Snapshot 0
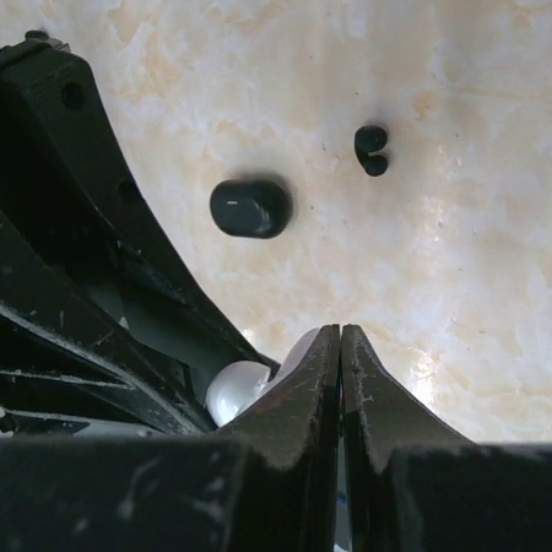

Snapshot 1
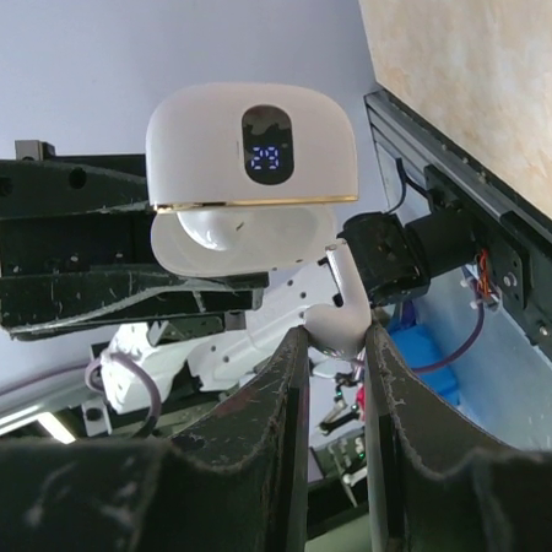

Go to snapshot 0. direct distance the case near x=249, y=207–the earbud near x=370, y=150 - 9.8 centimeters
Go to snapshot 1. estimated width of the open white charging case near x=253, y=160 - 5.1 centimeters
